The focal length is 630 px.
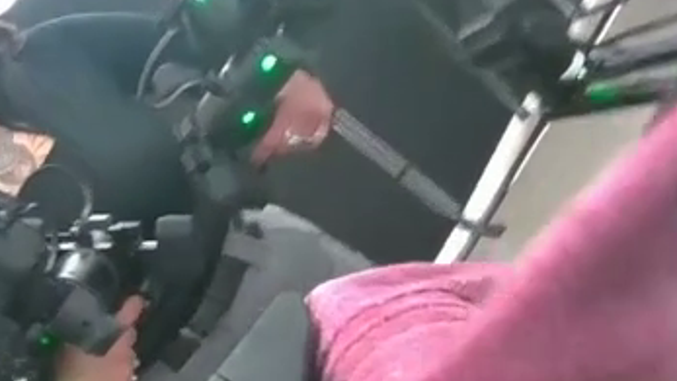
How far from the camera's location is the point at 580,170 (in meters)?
2.534

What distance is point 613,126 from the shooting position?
2.557 m

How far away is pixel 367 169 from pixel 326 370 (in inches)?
101.37

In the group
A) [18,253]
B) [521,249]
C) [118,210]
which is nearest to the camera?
[18,253]

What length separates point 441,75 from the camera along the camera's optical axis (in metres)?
2.800

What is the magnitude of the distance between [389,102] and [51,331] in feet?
7.533

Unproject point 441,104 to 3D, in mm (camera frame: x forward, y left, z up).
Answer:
(2812, -432, 365)

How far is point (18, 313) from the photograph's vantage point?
0.493 metres

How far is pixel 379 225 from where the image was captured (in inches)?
105.95

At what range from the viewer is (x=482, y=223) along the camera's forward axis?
282.9cm

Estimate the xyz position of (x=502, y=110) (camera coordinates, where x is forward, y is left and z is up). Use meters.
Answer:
(2.951, -0.719, 0.353)

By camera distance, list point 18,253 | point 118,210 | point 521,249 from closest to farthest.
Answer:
point 18,253 → point 118,210 → point 521,249

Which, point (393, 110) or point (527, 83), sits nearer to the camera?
point (527, 83)

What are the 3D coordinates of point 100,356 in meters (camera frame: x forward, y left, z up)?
(0.522, 0.208, -0.144)

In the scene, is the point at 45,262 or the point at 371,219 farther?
the point at 371,219

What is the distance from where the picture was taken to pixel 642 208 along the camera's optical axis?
0.276 feet

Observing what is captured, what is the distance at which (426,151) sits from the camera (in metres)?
2.796

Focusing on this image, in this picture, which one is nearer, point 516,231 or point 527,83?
point 527,83

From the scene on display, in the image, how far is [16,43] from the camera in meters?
0.727

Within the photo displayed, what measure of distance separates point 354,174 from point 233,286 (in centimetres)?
188.8

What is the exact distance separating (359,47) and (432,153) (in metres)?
0.556

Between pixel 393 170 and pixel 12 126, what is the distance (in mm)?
2095

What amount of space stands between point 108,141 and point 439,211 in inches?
87.49
